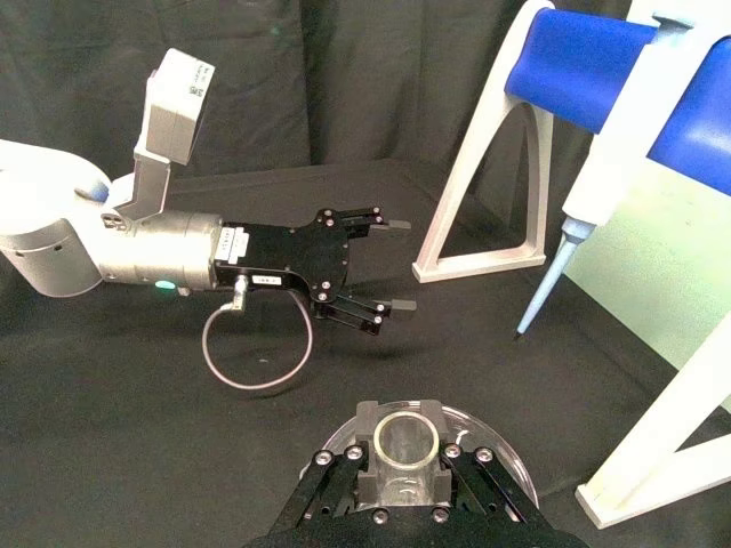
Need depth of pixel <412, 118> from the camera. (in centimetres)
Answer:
76.3 cm
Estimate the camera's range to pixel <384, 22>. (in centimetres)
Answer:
66.0 cm
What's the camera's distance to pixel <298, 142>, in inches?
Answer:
28.6 in
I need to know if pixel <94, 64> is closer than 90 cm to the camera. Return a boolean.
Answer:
True
